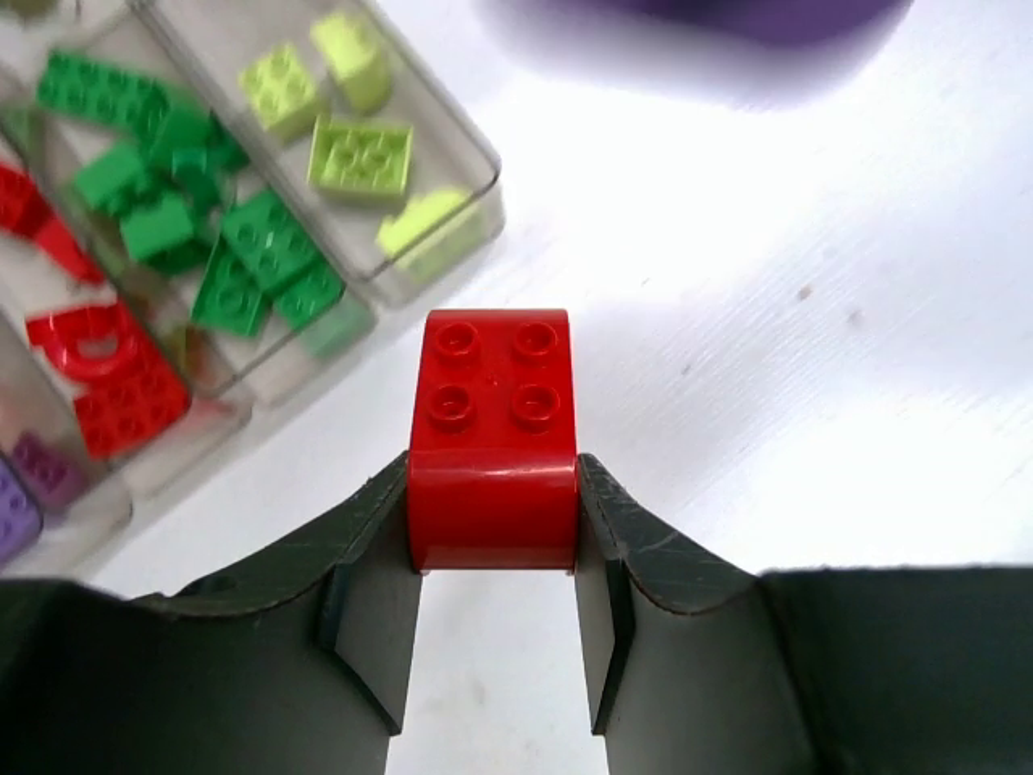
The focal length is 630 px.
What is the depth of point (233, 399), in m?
0.28
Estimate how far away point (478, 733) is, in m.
0.30
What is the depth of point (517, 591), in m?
0.30
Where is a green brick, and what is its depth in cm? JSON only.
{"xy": [360, 160], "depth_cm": 30.5}
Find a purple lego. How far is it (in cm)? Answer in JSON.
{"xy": [52, 477], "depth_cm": 29.1}
